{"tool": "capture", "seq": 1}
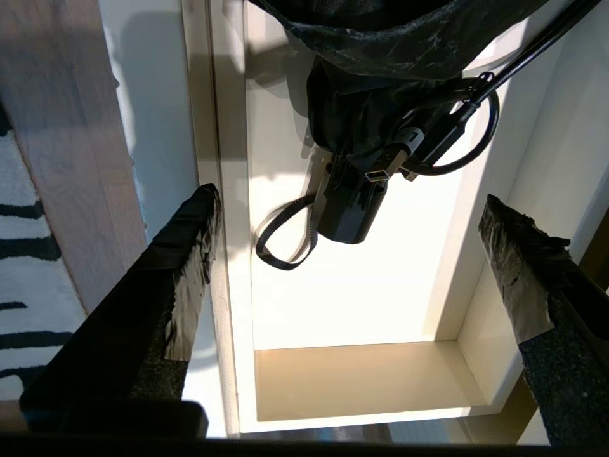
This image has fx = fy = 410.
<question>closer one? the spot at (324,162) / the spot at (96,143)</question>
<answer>The spot at (324,162), I think.</answer>
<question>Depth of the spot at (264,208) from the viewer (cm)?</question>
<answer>Estimated at 25.9cm.</answer>
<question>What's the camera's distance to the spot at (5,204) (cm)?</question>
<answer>It's 54.7cm away.</answer>
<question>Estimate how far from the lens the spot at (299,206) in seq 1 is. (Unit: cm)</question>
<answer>Its depth is about 25.7cm.</answer>
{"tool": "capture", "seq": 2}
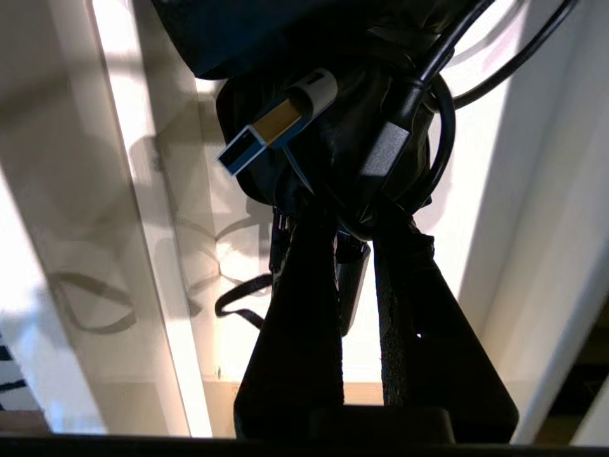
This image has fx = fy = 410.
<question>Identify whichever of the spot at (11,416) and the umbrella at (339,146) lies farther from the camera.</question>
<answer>The spot at (11,416) is the more distant one.</answer>
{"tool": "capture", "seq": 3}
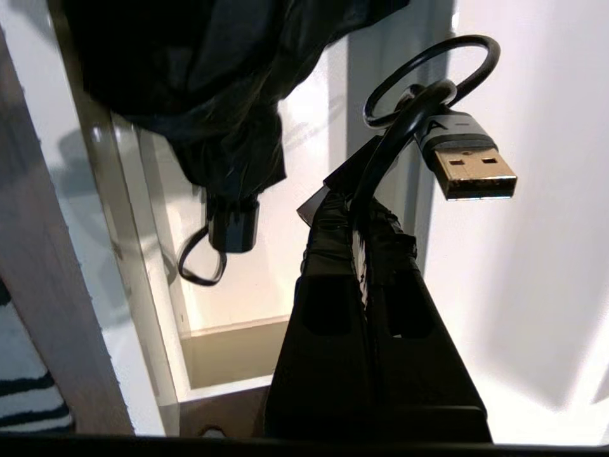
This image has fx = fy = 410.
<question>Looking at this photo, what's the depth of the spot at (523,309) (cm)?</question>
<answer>The spot at (523,309) sits about 30.4cm away.</answer>
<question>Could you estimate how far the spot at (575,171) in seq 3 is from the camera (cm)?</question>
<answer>Somewhere near 25.2cm.</answer>
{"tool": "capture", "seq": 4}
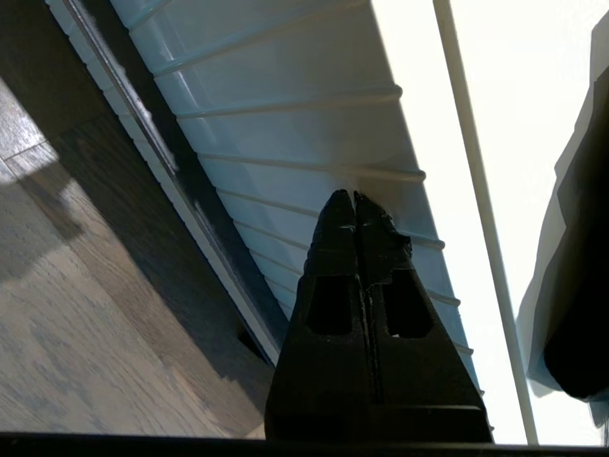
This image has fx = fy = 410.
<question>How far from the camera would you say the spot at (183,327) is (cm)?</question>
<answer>About 52.6cm.</answer>
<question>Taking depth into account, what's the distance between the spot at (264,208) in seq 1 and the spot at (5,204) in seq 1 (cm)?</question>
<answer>47.2cm</answer>
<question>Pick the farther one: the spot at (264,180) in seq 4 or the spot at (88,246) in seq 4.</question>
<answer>It's the spot at (88,246) in seq 4.</answer>
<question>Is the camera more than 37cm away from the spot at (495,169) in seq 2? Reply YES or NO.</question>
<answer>NO</answer>
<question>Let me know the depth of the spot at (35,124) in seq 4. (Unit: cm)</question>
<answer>40.1cm, roughly.</answer>
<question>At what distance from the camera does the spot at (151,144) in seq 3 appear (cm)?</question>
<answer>Approximately 29.9cm.</answer>
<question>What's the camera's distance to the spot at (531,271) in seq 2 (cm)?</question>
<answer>Roughly 22.7cm from the viewpoint.</answer>
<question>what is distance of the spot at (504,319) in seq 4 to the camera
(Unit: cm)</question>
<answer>Approximately 14.4cm.</answer>
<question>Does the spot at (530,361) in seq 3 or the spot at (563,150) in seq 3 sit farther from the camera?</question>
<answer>Looks like the spot at (530,361) in seq 3.</answer>
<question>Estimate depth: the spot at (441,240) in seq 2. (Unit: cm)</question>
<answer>Close to 23.9cm.</answer>
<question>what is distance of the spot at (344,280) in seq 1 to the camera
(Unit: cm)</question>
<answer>30.6cm, roughly.</answer>
